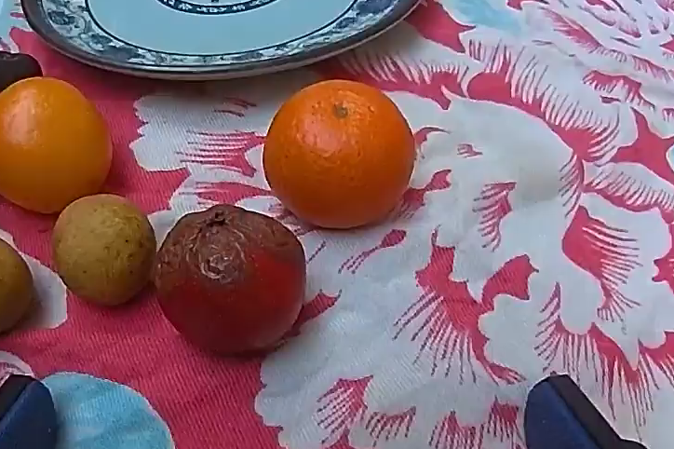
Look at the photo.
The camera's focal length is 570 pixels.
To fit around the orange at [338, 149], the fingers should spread 3cm.
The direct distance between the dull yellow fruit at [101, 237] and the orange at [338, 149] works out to 5cm.
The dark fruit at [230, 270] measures 3cm across.
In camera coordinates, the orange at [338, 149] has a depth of 12cm.
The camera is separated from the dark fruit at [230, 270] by 10cm.
